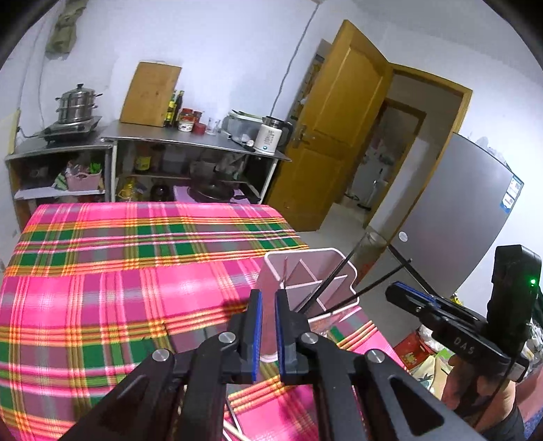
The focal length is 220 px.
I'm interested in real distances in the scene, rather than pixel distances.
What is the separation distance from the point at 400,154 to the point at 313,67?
2425 mm

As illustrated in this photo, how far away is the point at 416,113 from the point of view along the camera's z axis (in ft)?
7.45

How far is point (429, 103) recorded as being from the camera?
2.04 m

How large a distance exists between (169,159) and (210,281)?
125.3 centimetres

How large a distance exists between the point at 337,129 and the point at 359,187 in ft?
7.59

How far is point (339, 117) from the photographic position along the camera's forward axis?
1.54 meters

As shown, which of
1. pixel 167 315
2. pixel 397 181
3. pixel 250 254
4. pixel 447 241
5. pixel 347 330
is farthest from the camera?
pixel 397 181

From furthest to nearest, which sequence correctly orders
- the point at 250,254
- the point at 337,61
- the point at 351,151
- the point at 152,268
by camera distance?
the point at 351,151 → the point at 337,61 → the point at 250,254 → the point at 152,268

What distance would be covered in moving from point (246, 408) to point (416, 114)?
136.44 inches

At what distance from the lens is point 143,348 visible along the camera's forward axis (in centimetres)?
21.7

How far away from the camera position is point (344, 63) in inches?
48.24

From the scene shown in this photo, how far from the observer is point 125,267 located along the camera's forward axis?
0.31 metres

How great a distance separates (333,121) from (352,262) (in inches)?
53.66

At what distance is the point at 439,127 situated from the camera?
6.521ft

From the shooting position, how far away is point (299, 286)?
0.888 ft

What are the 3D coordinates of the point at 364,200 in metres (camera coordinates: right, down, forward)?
(1.771, -0.412, 3.826)

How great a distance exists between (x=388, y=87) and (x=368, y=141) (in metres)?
1.69

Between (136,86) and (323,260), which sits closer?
(323,260)

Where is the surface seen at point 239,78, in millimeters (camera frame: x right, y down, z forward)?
(-237, -1072, 1341)

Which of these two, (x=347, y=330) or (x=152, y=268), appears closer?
(x=152, y=268)

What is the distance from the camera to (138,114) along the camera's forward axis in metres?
1.09

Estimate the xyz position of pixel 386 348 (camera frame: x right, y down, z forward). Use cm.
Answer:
(25.6, 27.3, 35.9)

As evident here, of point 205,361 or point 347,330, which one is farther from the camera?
point 347,330
